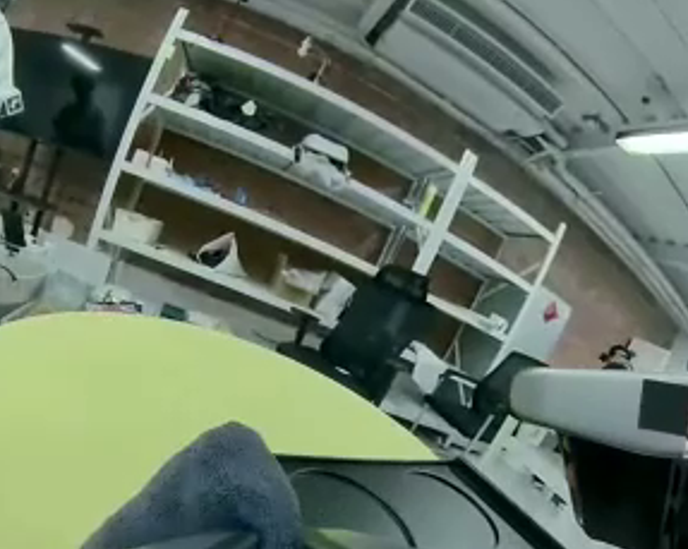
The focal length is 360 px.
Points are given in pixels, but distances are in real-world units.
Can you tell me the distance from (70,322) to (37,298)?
1.359 meters

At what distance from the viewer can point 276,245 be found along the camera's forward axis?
115.36 inches

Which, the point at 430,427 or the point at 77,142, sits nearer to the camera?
the point at 77,142

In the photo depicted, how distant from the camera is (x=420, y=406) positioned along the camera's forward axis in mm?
2881

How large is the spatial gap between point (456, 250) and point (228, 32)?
2.471 m

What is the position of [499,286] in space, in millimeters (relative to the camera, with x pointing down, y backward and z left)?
(75, -3339, -1422)

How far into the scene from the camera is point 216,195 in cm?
219.1

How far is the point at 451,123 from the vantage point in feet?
10.829

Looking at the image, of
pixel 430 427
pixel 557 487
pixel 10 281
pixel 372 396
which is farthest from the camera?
pixel 430 427

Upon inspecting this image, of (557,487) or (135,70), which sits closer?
(557,487)

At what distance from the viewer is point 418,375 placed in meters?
2.658

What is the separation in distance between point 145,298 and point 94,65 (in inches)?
69.12

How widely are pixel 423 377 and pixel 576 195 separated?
2.473 metres

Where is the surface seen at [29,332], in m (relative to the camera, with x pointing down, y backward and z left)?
(0.051, -0.325, 0.361)

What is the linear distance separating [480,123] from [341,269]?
71.42 inches

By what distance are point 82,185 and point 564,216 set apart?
4.556m

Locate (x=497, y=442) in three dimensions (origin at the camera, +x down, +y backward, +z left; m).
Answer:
(0.794, -1.667, -0.791)

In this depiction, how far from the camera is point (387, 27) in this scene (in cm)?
272.9

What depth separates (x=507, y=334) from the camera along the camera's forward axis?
2.976 metres

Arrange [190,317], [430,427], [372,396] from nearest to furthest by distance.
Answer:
[372,396] < [190,317] < [430,427]

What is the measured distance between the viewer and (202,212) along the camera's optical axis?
272.5 centimetres

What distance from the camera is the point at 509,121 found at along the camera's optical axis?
300.6 cm

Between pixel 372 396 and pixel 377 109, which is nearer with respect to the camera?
pixel 372 396
